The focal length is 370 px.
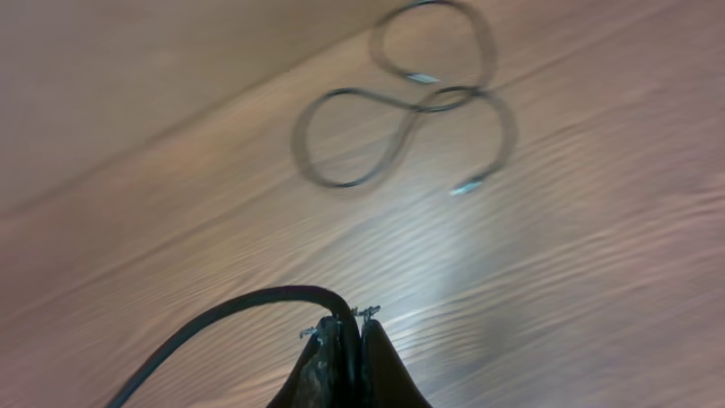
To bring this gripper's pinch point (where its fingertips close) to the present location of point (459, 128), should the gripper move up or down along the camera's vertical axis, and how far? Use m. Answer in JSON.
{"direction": "up", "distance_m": 0.126}

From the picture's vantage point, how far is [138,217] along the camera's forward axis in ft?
1.730

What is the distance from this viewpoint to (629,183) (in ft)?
1.328

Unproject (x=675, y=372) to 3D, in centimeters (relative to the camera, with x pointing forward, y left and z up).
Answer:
(35.7, -30.9, -16.7)

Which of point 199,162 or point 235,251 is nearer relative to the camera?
point 235,251

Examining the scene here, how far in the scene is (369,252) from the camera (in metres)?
0.446

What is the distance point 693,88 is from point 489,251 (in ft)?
0.968

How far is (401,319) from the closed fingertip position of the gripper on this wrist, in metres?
0.344

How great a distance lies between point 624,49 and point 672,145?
0.425 feet

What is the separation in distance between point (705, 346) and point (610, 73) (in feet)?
1.011

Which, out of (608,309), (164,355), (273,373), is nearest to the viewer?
(608,309)

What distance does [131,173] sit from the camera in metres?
0.548

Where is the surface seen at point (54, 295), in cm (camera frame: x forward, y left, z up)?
(52.5, 43.9, -13.5)

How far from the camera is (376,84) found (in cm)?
49.8

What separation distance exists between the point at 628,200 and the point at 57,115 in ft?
2.224

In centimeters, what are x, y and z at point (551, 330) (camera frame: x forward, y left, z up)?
(38.7, -20.3, -13.6)

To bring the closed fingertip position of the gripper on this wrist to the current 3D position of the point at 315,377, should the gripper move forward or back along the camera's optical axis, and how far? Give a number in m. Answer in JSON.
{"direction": "back", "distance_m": 0.033}

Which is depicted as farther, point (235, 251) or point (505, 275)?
point (235, 251)

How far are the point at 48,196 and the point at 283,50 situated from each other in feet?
1.430

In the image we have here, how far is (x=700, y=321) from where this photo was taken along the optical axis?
362 mm

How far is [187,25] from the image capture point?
1.363ft

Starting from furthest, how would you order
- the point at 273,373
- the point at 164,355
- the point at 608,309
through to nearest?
the point at 164,355 → the point at 273,373 → the point at 608,309

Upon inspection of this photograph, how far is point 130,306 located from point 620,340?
1.937 feet

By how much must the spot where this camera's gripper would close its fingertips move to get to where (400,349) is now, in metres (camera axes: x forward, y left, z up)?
(0.318, -0.046, -0.132)

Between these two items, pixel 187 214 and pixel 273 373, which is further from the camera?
pixel 187 214

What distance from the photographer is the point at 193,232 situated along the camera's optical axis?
0.503 m

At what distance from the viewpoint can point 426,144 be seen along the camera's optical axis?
1.521 feet
